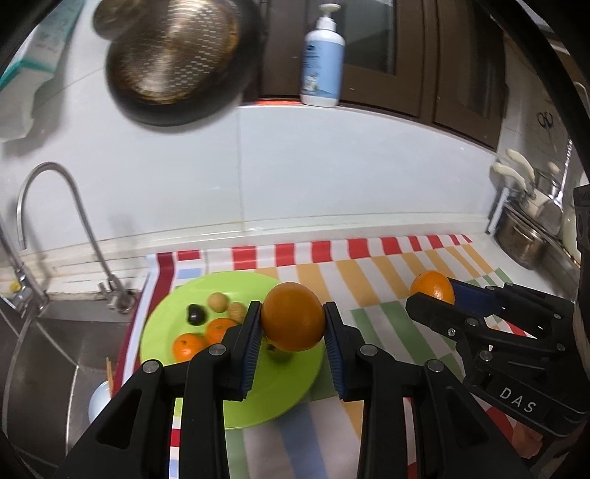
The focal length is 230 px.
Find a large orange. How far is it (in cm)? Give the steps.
Pixel: (291, 315)
Endpoints: (260, 317), (324, 317)
Span in the image = 324 - 260 = 64 px
Physical span ≈ 3.0 cm
Distance from the camera = focal length × physical span / span in the image = 230 × 3.0 / 64 = 10.8 cm
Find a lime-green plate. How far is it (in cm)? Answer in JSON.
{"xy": [279, 386], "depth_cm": 20.0}
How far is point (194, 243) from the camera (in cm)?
34.9
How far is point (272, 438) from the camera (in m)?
0.161
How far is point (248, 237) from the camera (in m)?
0.368
